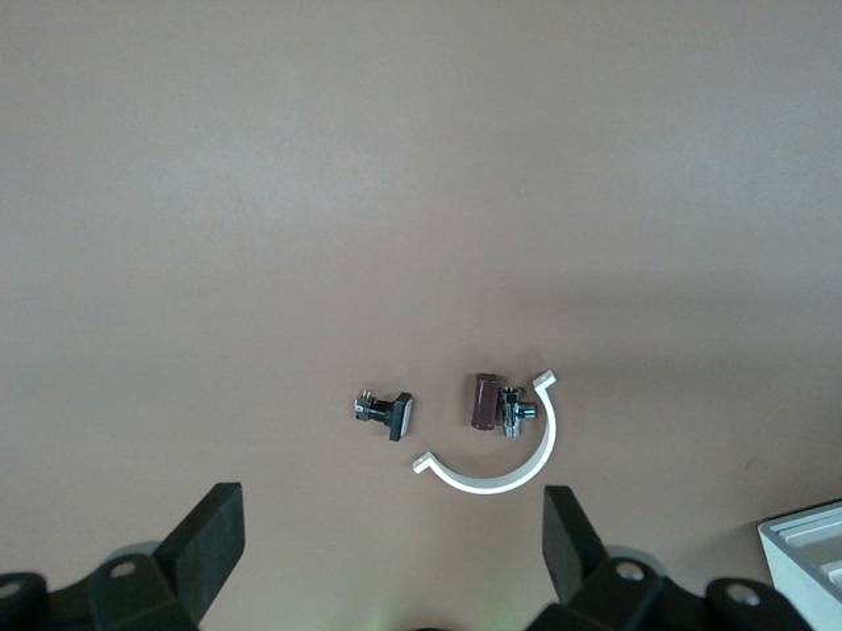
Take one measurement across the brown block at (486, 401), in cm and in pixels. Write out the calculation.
Actual span ≈ 6.6 cm
Edge pixels: (483, 430), (489, 374)
Span in pixels = √((489 - 483)² + (430 - 374)²) = 56 px
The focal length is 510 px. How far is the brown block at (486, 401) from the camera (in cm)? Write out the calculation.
Distance from the camera = focal length × actual span / span in pixels = 510 × 6.6 / 56 = 60.1 cm
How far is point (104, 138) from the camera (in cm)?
56.8
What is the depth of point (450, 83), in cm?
54.3
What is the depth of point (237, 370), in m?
0.613
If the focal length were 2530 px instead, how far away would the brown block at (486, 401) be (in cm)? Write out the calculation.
Distance from the camera = focal length × actual span / span in pixels = 2530 × 6.6 / 56 = 298.2 cm
